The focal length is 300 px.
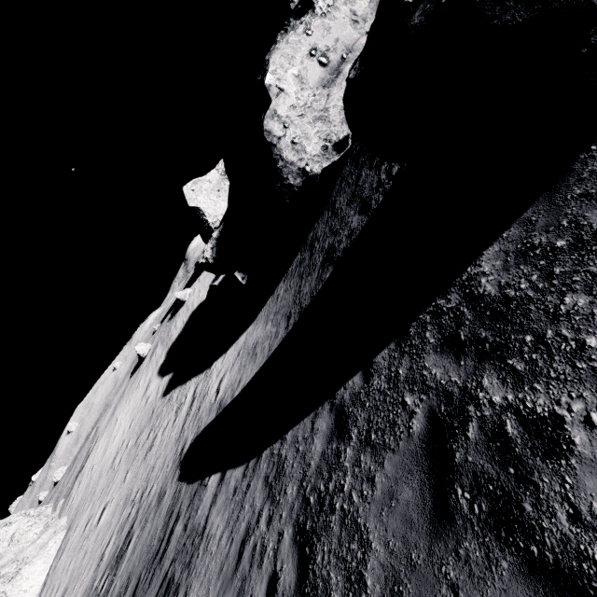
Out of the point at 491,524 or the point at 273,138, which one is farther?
the point at 273,138

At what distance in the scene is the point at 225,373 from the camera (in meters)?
18.5

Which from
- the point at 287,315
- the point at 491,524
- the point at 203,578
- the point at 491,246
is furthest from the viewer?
the point at 287,315

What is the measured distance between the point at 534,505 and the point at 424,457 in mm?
1254

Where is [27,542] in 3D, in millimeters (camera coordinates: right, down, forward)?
(-27958, 25167, 30797)

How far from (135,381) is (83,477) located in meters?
10.5

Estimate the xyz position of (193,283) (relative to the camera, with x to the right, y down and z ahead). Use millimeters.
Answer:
(-13810, -2025, 39281)

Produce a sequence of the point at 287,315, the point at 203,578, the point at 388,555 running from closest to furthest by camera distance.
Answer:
the point at 388,555
the point at 203,578
the point at 287,315

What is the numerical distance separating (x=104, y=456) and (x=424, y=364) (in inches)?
1448

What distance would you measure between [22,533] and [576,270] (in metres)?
49.4

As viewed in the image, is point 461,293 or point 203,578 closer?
point 461,293

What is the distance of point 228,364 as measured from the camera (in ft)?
62.7

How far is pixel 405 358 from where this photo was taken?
4.86 metres

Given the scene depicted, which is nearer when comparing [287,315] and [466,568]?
[466,568]

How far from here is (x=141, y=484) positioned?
63.8 feet

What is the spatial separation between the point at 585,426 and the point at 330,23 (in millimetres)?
17644

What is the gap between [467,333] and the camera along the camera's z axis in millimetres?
3896

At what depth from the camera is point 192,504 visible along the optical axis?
37.6 ft

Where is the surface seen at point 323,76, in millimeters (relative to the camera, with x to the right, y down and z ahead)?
(1165, -10487, 14070)

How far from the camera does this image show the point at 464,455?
3.13m

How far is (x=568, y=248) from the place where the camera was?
3154mm

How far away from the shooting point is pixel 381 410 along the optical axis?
15.6ft

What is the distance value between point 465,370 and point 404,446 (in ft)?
4.21
